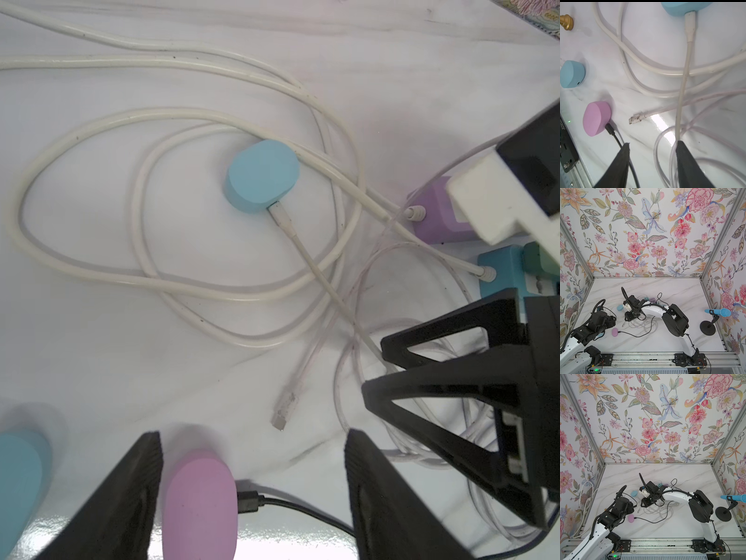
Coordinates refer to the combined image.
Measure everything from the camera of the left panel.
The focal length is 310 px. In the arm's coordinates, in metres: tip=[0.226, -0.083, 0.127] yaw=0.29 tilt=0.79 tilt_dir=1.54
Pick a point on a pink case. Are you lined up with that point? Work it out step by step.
Pink case: at (199, 500)
Going straight down, the gripper lands at: (201, 406)
Gap right in the image ≈ -0.002 m
Gap up in the image ≈ -0.042 m
Image right, in the arm's axes = (cos(yaw), sin(yaw)) = (cos(0.29), sin(0.29)) = (0.958, 0.286)
Image up, in the arm's axes = (-sin(yaw), cos(yaw)) = (-0.286, 0.958)
Move = gap right * image right + gap up * image up = -0.002 * (0.958, 0.286) + (-0.042) * (-0.286, 0.958) = (0.010, -0.041) m
New position = tip + move = (0.226, -0.083) + (0.010, -0.041) = (0.236, -0.124) m
Length of the move = sqrt(0.010^2 + (-0.041)^2) = 0.042 m
Lined up (within 0.02 m)? 0.042 >= 0.02, so no
